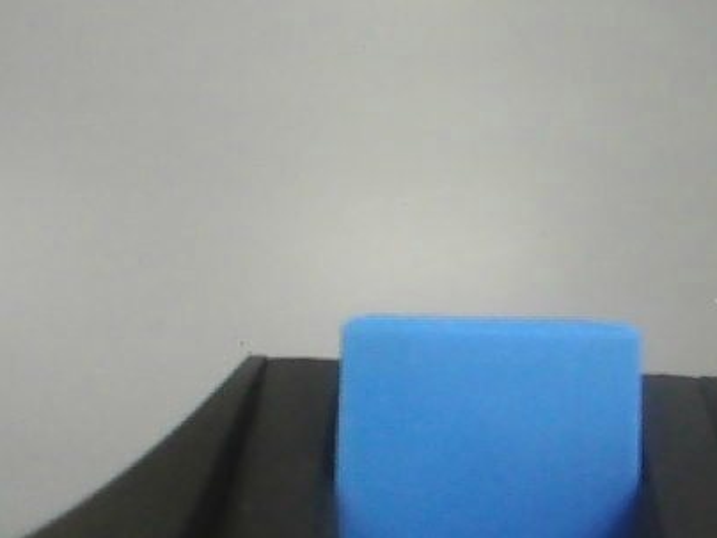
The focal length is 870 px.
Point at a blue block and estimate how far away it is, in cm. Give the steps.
Position in the image: (488, 478)
Edge pixels: (338, 476), (639, 476)
Size in the image = 639 − 338 = 301 px
True size ≈ 3.3 cm
Depth = focal length × true size / size in the image = 870 × 3.3 / 301 = 9.5 cm
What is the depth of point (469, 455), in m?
0.096
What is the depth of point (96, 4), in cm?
141.7
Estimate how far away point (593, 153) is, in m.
1.449
